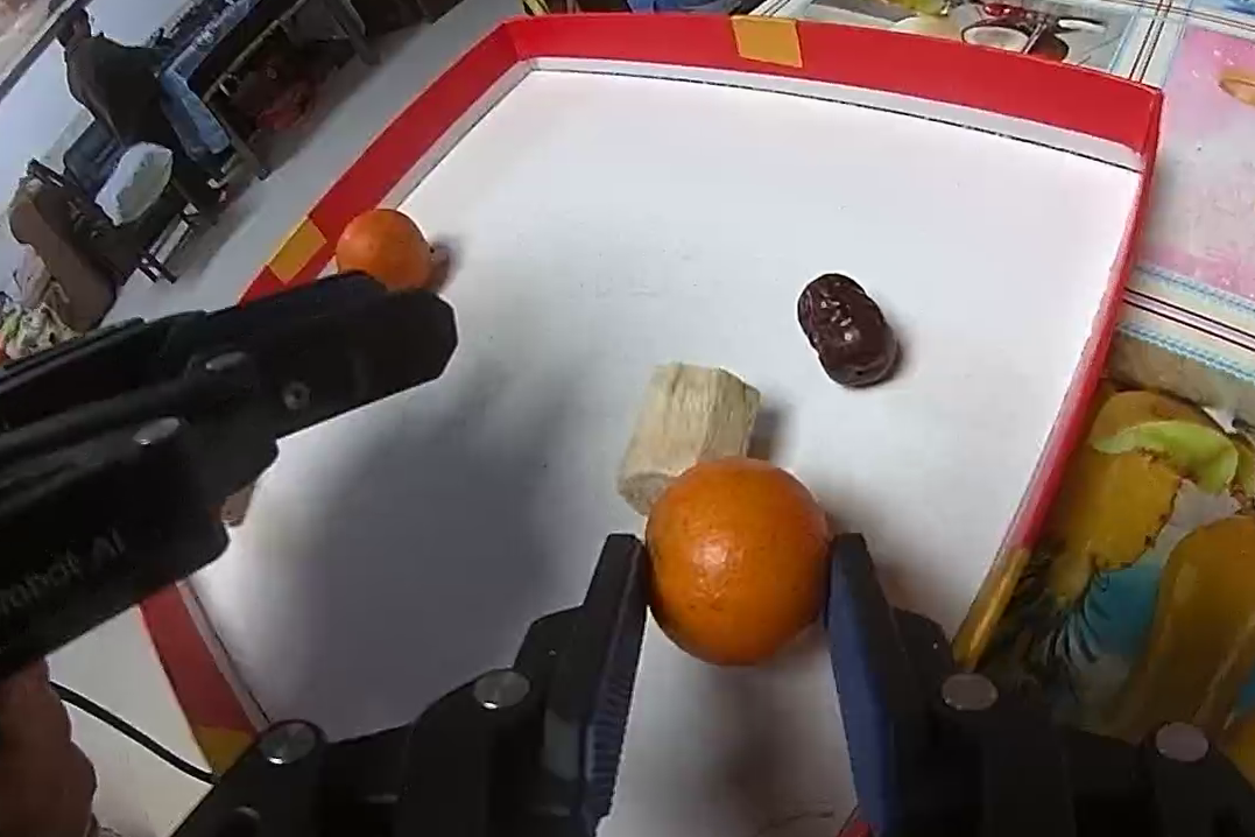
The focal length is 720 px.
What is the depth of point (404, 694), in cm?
14.7
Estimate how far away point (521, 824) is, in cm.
6.5
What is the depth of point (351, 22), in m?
2.945
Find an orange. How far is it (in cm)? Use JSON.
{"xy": [739, 561], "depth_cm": 10.8}
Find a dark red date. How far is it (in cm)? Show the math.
Pixel: (846, 330)
Endpoints: (814, 280), (881, 384)
Apparent size = sqrt((881 - 814)^2 + (384 - 280)^2) = 124 px
Real size: about 2.6 cm
Depth = focal length * real size / apparent size = 720 * 2.6 / 124 = 15.1 cm
